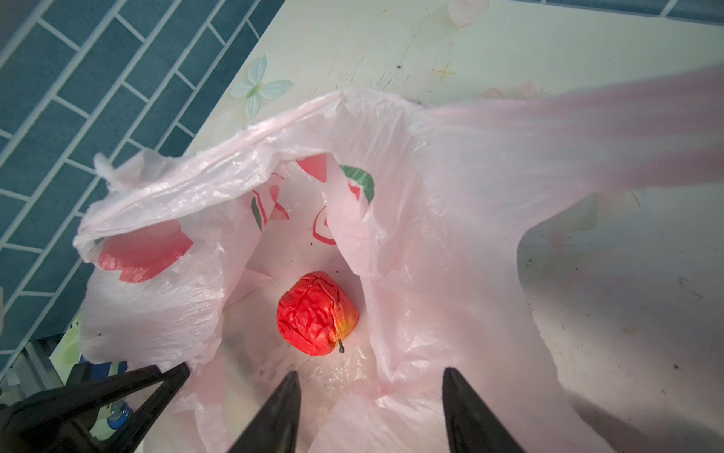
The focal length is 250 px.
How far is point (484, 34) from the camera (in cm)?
32.4
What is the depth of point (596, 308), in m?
0.22
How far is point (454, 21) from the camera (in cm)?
34.2
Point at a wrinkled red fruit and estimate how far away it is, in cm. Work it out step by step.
Pixel: (317, 313)
Edge pixels: (289, 289), (341, 341)
Size in pixels = sqrt((341 - 289)^2 + (341 - 289)^2) = 74 px
Actual size ≈ 6.5 cm
Distance from the camera = focal length * actual size / size in pixels = 250 * 6.5 / 74 = 22.0 cm
